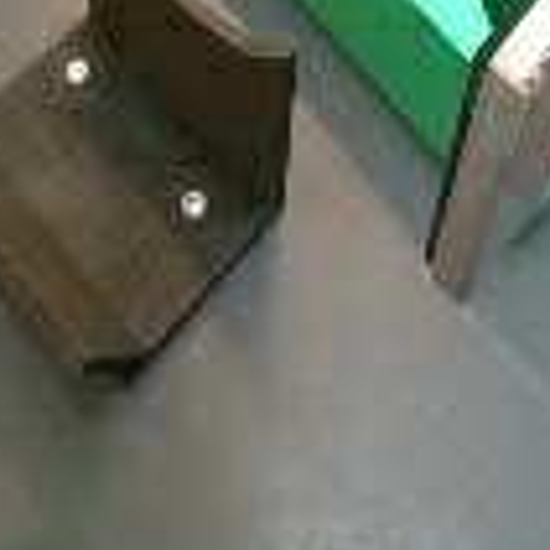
Input: Is the surface at (339,438) more distant from the camera than 13 centimetres? Answer yes or no.
Output: yes
Input: Looking at this photo, would you say the surface at (308,163) is nearer to the camera than the surface at (319,422)? Answer yes or no.
Output: no
Input: Tell me if the surface at (298,329) is nearer to the camera than 40 centimetres. Answer yes or no.
Output: yes
Input: Work out how far the surface at (163,516) is from the camera's viewpoint.
Output: about 29.1 centimetres
Input: If I'm looking through this camera, how far away is the surface at (204,521)?
Output: about 29.1 centimetres
Input: So how far away from us is the surface at (464,345) in this picture?
Output: about 32.5 centimetres
